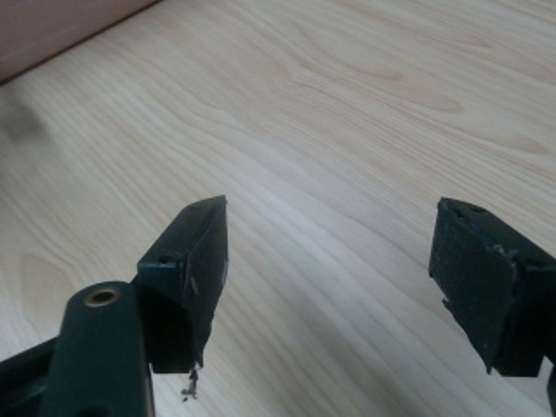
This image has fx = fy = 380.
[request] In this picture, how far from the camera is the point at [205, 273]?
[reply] 8.3 cm.
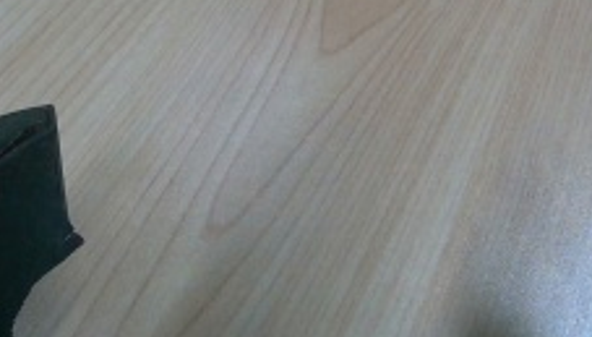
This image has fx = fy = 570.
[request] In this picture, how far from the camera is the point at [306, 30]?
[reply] 16.0 cm.
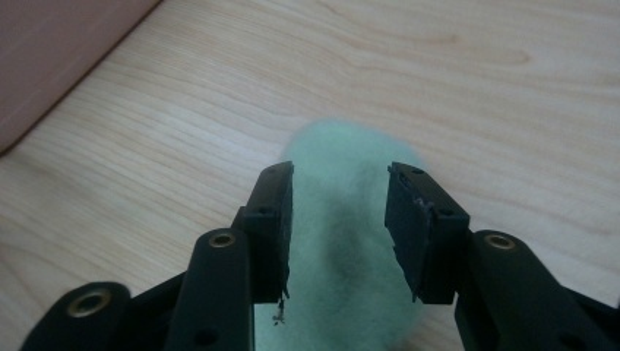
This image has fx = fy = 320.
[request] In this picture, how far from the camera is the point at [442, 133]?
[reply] 16.7 cm.
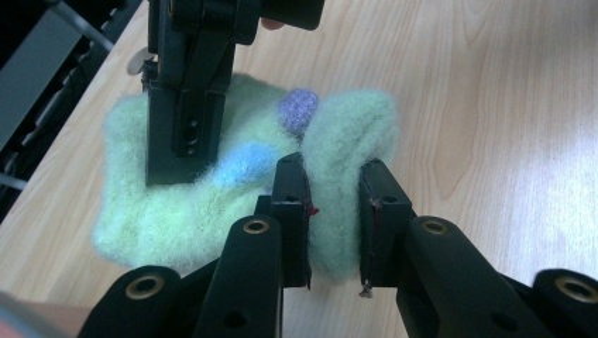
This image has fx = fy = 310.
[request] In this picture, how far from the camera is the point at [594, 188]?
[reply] 16.7 cm.
